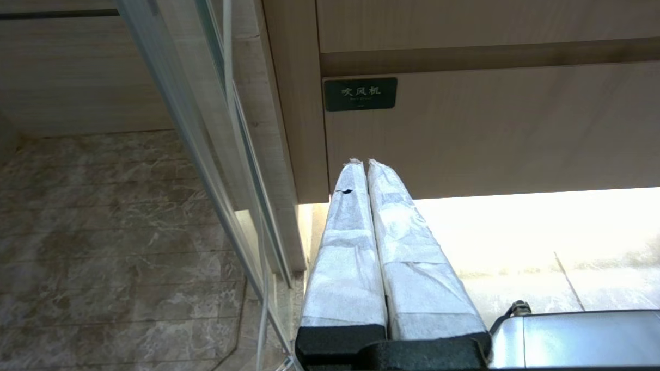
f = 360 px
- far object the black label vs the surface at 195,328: The surface at 195,328.
